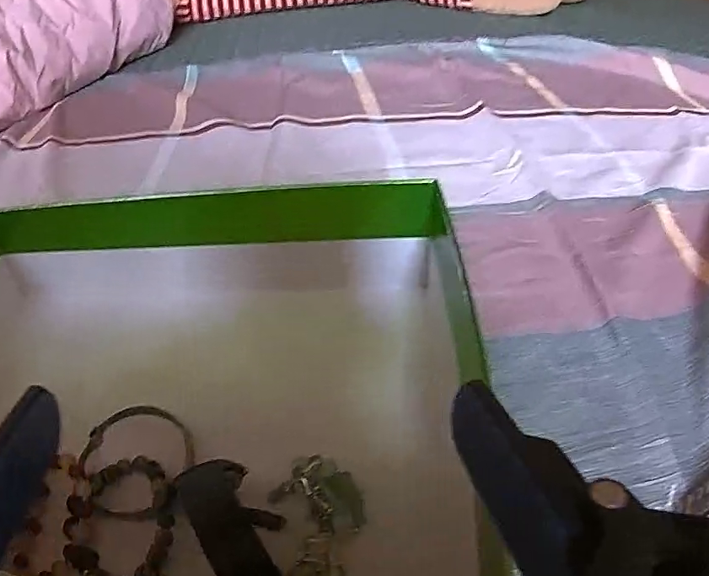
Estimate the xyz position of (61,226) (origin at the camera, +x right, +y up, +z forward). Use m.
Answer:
(-0.167, 0.034, 0.263)

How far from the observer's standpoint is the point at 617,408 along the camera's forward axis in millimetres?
233

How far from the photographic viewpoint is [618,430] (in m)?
0.224

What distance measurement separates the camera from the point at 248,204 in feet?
0.850

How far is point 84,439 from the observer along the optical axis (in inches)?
8.90

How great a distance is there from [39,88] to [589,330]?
65.7 cm

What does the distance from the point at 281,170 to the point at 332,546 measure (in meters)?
0.302

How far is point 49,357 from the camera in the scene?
0.864ft

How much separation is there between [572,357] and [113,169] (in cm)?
40.3

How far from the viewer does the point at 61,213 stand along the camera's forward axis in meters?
0.257

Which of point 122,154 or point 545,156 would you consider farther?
point 122,154

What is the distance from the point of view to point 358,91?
52.6 cm

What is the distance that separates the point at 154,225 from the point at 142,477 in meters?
0.134

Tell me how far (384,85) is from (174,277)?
0.351 meters

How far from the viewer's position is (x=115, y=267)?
283mm

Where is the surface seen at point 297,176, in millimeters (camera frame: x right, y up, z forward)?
(-45, 88, 403)

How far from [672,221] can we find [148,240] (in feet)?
1.191

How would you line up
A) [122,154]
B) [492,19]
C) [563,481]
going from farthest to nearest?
[492,19]
[122,154]
[563,481]

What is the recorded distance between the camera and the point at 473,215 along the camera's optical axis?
35.3 cm

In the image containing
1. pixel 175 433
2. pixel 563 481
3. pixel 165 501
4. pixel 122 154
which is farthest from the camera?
pixel 122 154

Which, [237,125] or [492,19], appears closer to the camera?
[237,125]

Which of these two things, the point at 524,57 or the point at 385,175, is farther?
the point at 524,57

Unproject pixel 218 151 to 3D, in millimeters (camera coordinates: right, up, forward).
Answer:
(-120, 122, 442)
